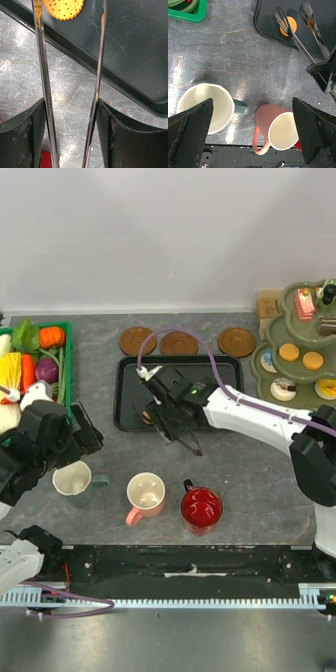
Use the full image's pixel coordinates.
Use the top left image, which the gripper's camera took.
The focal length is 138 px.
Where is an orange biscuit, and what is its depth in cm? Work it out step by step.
Pixel: (63, 7)
Edge pixels: (47, 10), (81, 10)
Size in the image = 81 - 47 = 34 px
Real size: about 4.3 cm
Distance = focal length * real size / size in the image = 138 * 4.3 / 34 = 17.5 cm
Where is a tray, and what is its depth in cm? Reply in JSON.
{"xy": [136, 52], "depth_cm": 19.9}
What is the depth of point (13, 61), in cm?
19.8
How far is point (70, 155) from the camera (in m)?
0.274
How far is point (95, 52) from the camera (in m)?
0.197
